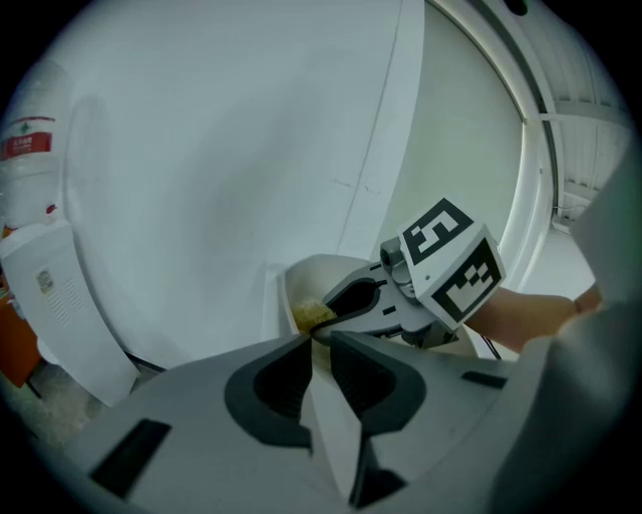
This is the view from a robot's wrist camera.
The scrubber near (311, 316) and the surface at (409, 169) sit about 442 mm from each other.
The z-distance from the camera to the surface at (400, 136) is 273 mm.
The camera sees the scrubber near (311, 316) at a depth of 163 mm.
Seen from the camera, the surface at (369, 124) lies at a depth of 257 mm.
The distance between the lens and the surface at (332, 165) is 283 mm.
The camera is separated from the surface at (409, 169) by 348 mm.
The vector from the surface at (369, 124) to the surface at (370, 153) has a length of 64 mm.
Relative to the camera, the surface at (218, 150) sits at a depth of 223 mm.
